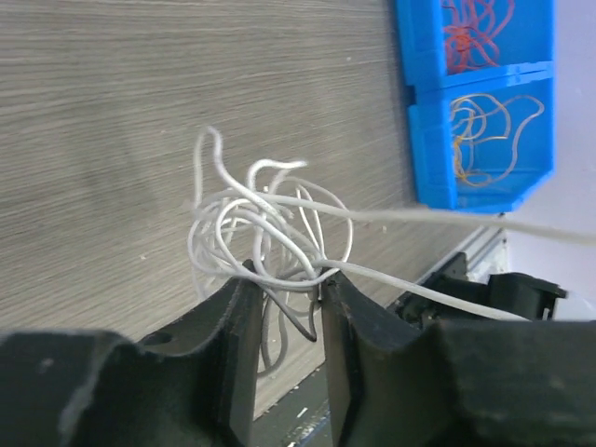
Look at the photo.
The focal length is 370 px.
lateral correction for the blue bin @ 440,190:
right
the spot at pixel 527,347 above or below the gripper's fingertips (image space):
below
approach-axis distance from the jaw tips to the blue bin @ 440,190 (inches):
9
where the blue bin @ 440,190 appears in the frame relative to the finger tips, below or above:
above
